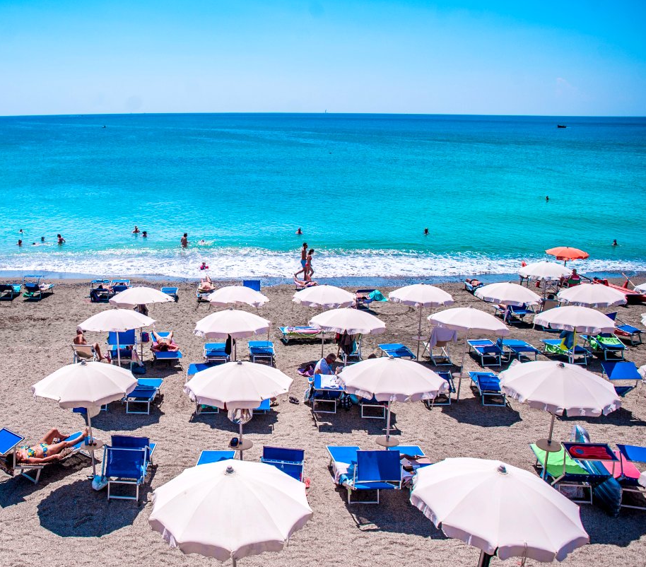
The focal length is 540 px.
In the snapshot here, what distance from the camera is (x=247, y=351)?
1391cm

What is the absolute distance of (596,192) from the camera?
160 ft

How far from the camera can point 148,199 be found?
139ft

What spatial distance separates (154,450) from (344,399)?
3789 millimetres

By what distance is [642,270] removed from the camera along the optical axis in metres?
26.2

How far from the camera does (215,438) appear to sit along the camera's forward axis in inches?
378

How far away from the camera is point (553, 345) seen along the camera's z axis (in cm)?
1389

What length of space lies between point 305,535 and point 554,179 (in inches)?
2290

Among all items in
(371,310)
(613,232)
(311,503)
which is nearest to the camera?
(311,503)

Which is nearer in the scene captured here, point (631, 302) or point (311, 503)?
point (311, 503)

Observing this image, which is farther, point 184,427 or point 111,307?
point 111,307

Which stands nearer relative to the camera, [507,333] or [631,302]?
[507,333]

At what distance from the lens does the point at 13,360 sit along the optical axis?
1286 cm

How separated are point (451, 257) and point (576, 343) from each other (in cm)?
1394

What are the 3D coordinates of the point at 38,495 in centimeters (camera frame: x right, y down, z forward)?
(-421, 314, 795)

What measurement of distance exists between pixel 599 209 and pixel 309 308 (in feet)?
107

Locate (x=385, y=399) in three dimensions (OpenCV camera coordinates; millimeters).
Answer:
(978, 1817, 8375)

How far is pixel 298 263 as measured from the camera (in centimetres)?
2571

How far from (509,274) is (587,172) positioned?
4654 centimetres

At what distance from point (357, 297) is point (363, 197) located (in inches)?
1084

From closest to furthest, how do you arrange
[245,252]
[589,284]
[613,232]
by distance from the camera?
[589,284]
[245,252]
[613,232]

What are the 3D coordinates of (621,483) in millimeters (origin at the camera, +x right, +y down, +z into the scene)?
(4467, 2997, 8004)

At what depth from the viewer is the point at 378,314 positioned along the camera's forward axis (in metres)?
17.3
